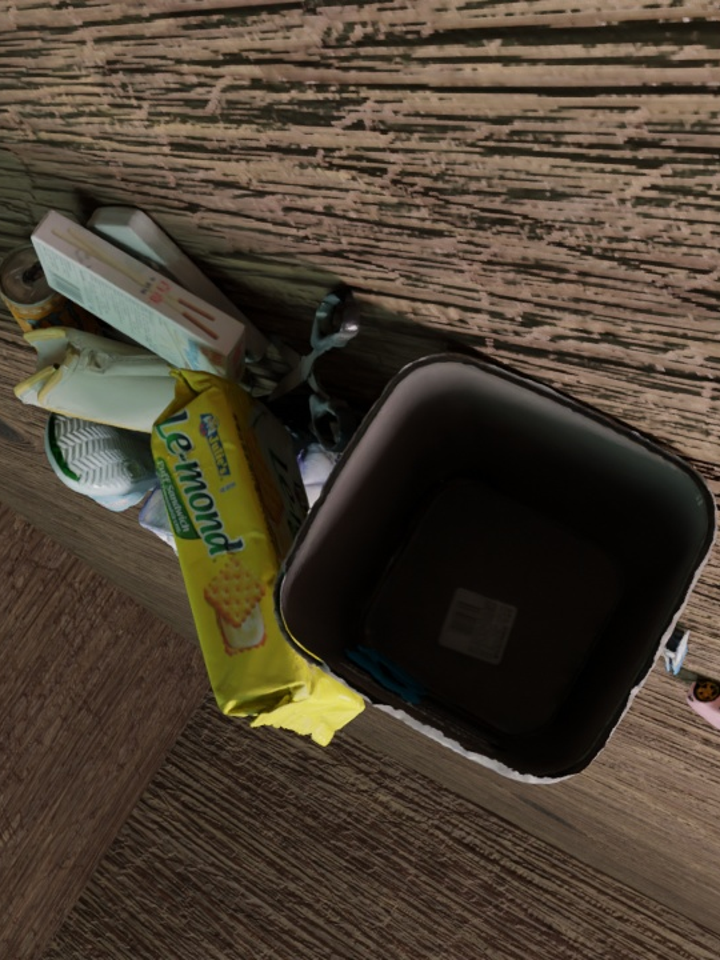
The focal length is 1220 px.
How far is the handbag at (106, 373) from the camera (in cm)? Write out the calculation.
Opposite edges: (26, 342), (177, 379)
Actual span ≈ 12.0 cm
Span in the image = √((177 - 26)² + (379 - 342)²) = 155 px
Distance from the camera = focal length × actual span / span in the image = 1220 × 12.0 / 155 = 94.5 cm
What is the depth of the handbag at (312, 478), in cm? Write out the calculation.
Opposite edges: (138, 521), (337, 460)
Actual span ≈ 17.4 cm
Span in the image = √((337 - 138)² + (521 - 460)²) = 208 px
Distance from the camera = focal length × actual span / span in the image = 1220 × 17.4 / 208 = 102.1 cm
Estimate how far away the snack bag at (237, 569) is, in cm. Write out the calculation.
Opposite edges: (198, 373), (299, 735)
Actual span ≈ 25.0 cm
Span in the image = √((299 - 198)² + (735 - 373)²) = 376 px
Distance from the camera = focal length × actual span / span in the image = 1220 × 25.0 / 376 = 81.1 cm
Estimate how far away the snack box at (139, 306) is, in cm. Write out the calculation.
Opposite edges: (31, 237), (240, 363)
Actual span ≈ 16.6 cm
Span in the image = √((240 - 31)² + (363 - 237)²) = 244 px
Distance from the camera = focal length × actual span / span in the image = 1220 × 16.6 / 244 = 83.0 cm
